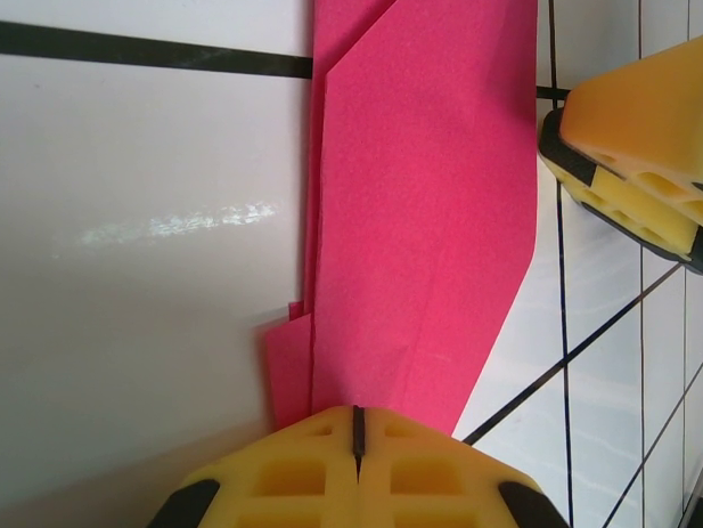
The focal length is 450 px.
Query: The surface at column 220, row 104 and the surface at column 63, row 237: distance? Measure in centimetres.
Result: around 3 cm
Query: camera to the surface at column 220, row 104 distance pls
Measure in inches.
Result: around 3 in
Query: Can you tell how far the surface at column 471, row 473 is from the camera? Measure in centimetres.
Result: around 7 cm
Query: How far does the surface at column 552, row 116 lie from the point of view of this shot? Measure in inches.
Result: around 6 in
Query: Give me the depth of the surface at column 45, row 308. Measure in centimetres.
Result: around 6 cm
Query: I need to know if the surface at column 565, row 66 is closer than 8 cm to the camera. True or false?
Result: false
